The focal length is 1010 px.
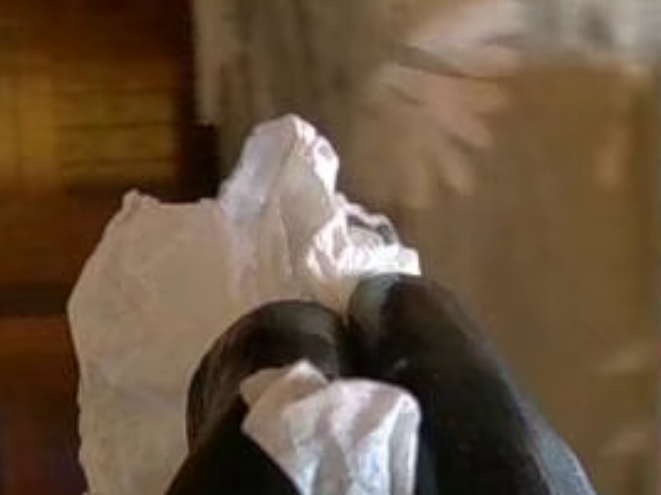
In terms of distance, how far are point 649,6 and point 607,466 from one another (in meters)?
0.137

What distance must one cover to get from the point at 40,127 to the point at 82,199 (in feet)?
0.204

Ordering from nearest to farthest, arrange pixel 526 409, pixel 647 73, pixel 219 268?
1. pixel 526 409
2. pixel 219 268
3. pixel 647 73

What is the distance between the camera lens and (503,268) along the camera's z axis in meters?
0.304

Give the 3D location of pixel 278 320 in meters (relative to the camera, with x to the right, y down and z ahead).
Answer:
(-0.005, 0.006, 0.084)

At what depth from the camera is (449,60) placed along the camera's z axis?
12.25 inches

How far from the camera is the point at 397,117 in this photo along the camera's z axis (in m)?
0.320

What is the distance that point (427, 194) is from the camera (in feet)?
1.035

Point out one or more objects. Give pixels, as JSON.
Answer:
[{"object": "crumpled white tissue", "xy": [196, 330]}]

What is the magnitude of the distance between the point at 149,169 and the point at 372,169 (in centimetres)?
43.8

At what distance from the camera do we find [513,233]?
30.3cm

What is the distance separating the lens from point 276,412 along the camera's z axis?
64 millimetres

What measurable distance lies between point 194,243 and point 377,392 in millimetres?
60

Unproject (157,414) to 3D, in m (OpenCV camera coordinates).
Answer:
(-0.020, 0.019, 0.115)

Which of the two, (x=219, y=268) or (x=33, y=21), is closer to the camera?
(x=219, y=268)

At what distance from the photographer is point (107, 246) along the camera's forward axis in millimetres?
129

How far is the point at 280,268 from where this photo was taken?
0.113m
